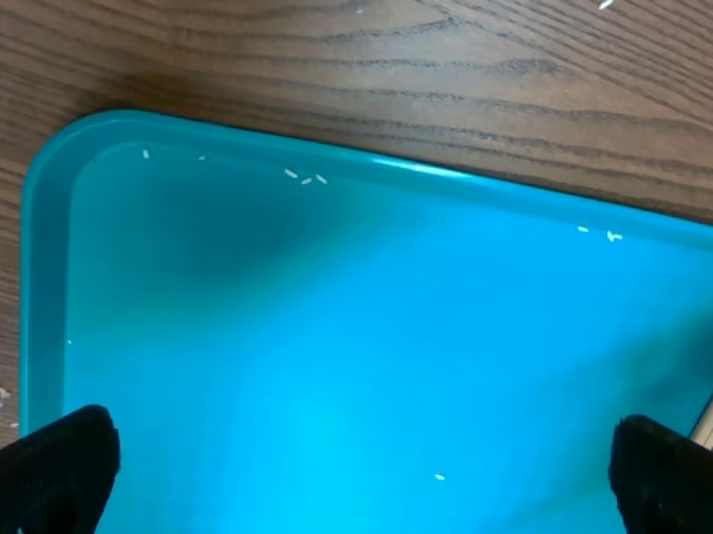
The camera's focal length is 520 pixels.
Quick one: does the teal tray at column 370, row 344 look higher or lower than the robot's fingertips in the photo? higher
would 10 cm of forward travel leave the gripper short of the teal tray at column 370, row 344 yes
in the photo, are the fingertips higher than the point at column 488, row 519 yes
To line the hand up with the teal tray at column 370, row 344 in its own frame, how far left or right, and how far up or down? 0.3 cm right; 9.3 cm down
